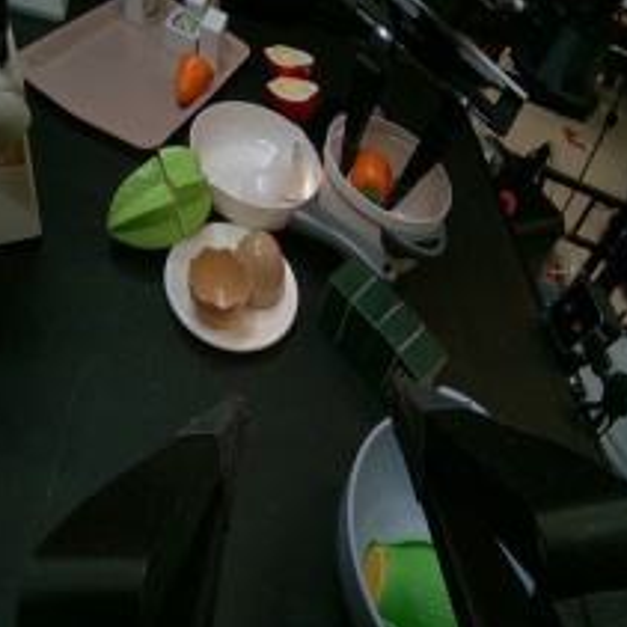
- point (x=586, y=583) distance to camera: 64 mm
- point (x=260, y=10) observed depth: 702 mm
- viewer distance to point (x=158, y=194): 382 mm
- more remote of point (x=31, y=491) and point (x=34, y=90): point (x=34, y=90)
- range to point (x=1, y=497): 271 mm
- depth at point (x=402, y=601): 262 mm
